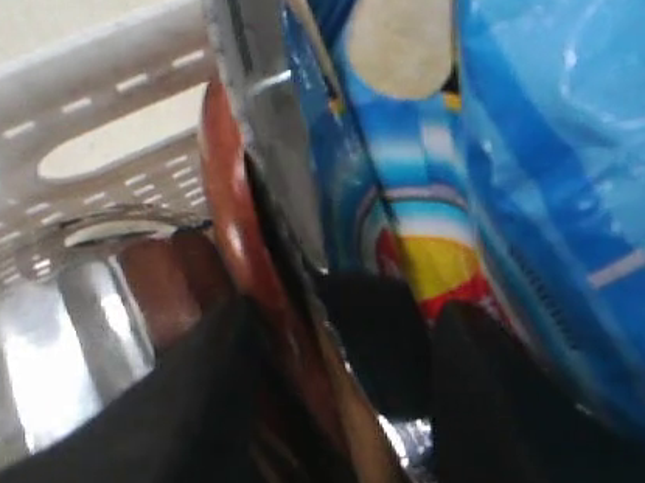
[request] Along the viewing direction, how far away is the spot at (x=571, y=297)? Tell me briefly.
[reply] I'd say 8.9cm.
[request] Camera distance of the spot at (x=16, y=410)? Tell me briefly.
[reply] It's roughly 12.8cm from the lens.
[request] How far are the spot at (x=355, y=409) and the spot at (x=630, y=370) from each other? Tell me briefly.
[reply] Estimated: 4.2cm.
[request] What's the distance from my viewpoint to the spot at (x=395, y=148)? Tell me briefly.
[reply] Somewhere near 10.8cm.
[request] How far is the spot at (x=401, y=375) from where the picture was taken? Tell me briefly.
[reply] It's about 12.0cm away.
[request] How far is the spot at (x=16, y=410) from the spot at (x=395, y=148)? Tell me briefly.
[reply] I get 7.5cm.
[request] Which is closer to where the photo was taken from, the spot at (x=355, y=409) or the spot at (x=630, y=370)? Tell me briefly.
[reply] The spot at (x=630, y=370) is closer.
